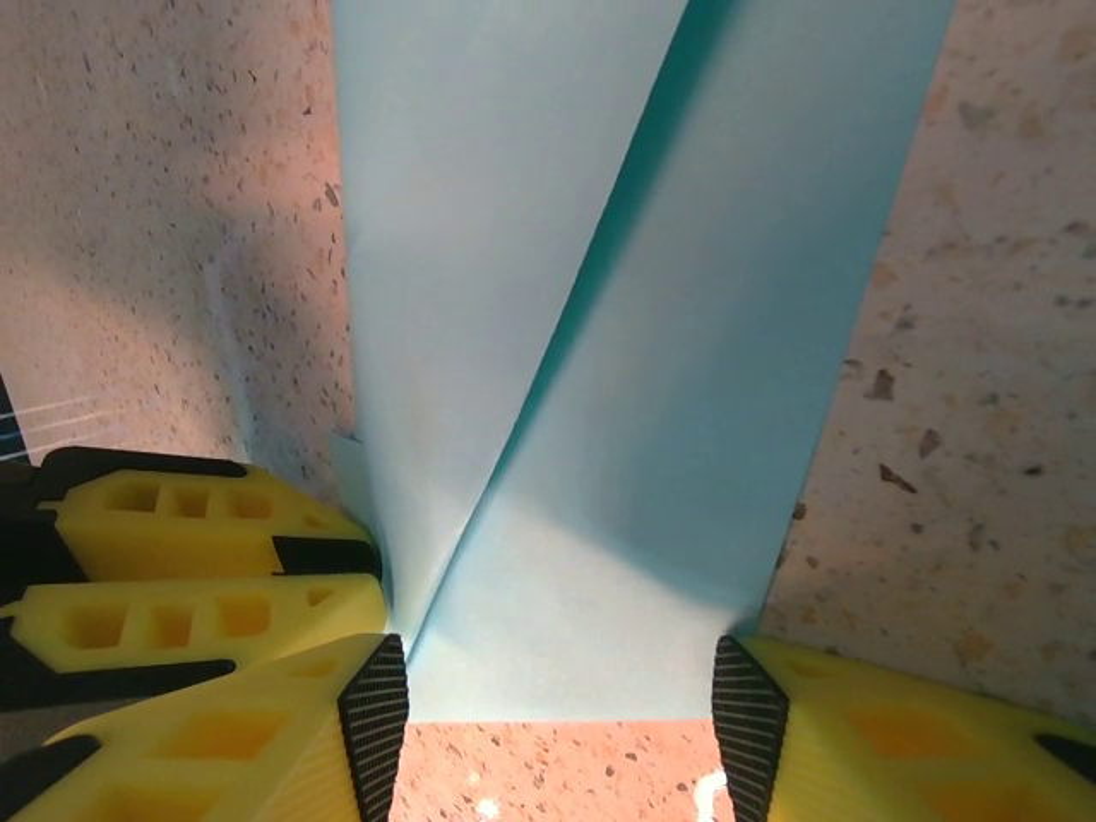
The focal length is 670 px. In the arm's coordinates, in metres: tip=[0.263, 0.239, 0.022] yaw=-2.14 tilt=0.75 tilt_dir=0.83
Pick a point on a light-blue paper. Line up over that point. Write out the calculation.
Light-blue paper: at (576, 475)
Going straight down, the gripper lands at: (630, 614)
Gap right in the image: about -0.011 m
Gap up in the image: about 0.020 m
Image right, in the arm's axes = (cos(yaw), sin(yaw)) = (cos(-2.14), sin(-2.14)) = (-0.539, -0.842)
Image up, in the arm's axes = (-sin(yaw), cos(yaw)) = (0.842, -0.539)
Move = gap right * image right + gap up * image up = -0.011 * (-0.539, -0.842) + 0.020 * (0.842, -0.539) = (0.023, -0.002) m
Goal = tip + move = (0.263, 0.239) + (0.023, -0.002) = (0.286, 0.237) m
Distance to move = sqrt(0.023^2 + (-0.002)^2) = 0.023 m
Lined up before moving (within 0.02 m)? 0.023 >= 0.02, so no
